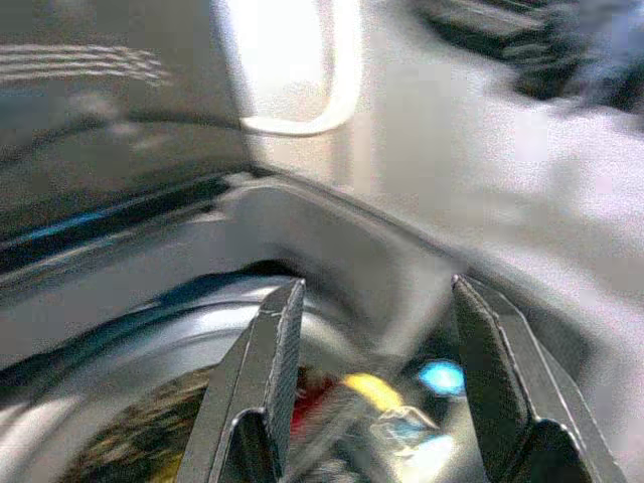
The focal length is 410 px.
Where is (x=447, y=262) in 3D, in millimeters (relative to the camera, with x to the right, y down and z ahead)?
(85, 15, 287)

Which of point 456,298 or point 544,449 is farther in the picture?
point 456,298

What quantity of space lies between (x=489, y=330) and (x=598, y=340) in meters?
0.194

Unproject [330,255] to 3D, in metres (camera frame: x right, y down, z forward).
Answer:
(0.005, 0.014, 0.385)

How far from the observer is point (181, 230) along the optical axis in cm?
39.6

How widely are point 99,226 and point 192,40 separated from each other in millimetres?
190

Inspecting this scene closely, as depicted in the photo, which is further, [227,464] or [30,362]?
[30,362]

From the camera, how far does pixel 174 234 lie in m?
0.394

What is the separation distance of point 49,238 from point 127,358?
0.484 feet

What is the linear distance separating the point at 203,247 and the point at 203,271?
0.030 m

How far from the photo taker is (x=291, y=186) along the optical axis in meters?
0.394

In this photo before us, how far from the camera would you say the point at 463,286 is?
0.333 feet

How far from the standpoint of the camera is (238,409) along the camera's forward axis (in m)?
0.070

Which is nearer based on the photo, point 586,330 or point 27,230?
point 586,330

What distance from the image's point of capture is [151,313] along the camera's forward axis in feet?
1.378

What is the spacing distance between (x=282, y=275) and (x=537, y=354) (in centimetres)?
39.2

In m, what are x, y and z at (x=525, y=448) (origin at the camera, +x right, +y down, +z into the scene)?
(0.034, 0.035, 0.069)

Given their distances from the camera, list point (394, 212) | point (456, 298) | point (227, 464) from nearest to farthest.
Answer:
point (227, 464)
point (456, 298)
point (394, 212)

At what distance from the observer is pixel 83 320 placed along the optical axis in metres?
0.376

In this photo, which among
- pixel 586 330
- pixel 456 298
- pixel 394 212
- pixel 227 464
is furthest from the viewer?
pixel 394 212

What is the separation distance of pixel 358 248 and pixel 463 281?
0.245 meters

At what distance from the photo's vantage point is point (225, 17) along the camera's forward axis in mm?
389

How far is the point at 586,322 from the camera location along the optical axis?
0.237m
